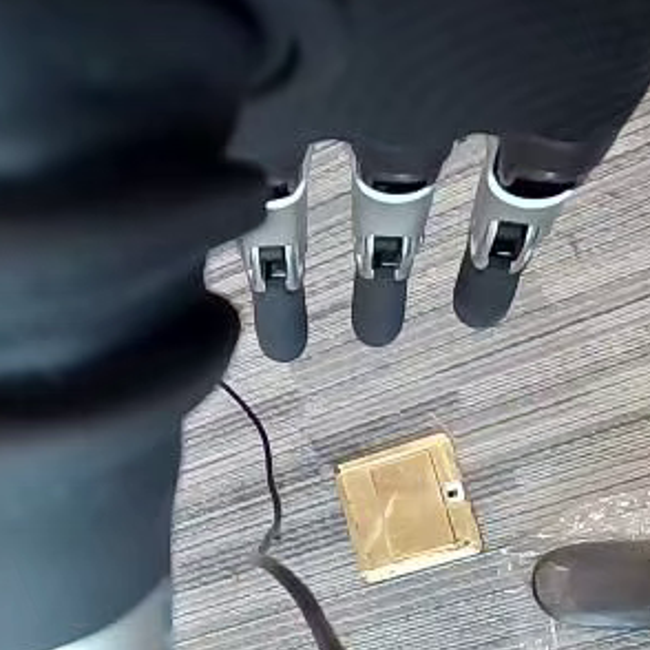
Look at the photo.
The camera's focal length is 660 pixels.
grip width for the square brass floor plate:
11 centimetres
